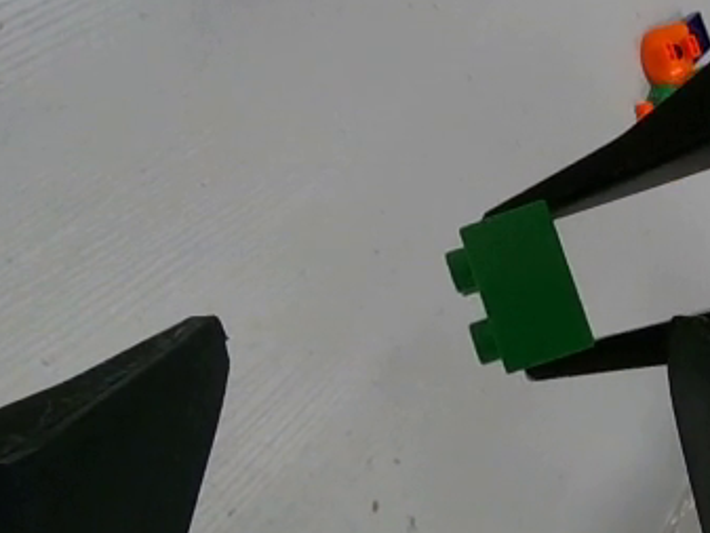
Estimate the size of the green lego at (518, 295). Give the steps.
Actual size ≈ 3.1 cm
Edges: (493, 218), (541, 364)
Size in pixels = √((541 - 493)² + (364 - 218)²) = 154 px
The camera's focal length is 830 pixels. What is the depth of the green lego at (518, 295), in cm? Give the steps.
Depth = focal length · actual size / size in pixels = 830 · 3.1 / 154 = 16.7 cm
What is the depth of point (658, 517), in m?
0.580
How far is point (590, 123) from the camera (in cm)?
55.7
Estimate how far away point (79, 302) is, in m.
0.318
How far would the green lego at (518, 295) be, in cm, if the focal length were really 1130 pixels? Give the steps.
Depth = focal length · actual size / size in pixels = 1130 · 3.1 / 154 = 22.7 cm
